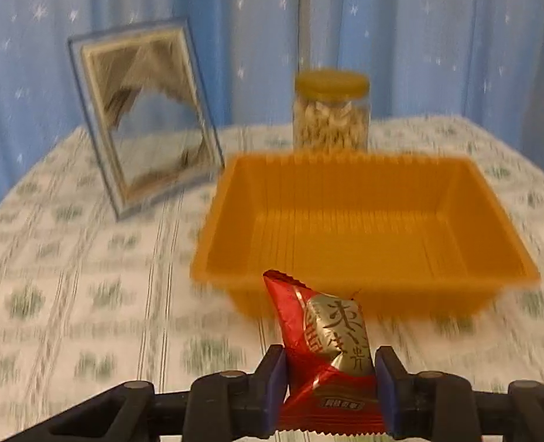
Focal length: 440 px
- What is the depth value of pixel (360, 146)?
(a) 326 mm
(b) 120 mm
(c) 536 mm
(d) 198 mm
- (c) 536 mm
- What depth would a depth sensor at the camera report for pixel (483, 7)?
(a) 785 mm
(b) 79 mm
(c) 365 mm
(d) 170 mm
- (a) 785 mm
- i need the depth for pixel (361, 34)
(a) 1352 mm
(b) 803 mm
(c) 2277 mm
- (b) 803 mm
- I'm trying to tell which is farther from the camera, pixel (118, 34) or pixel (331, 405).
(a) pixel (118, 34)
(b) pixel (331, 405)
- (a) pixel (118, 34)
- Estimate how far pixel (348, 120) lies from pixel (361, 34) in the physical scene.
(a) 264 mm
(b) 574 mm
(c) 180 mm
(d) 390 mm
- (d) 390 mm
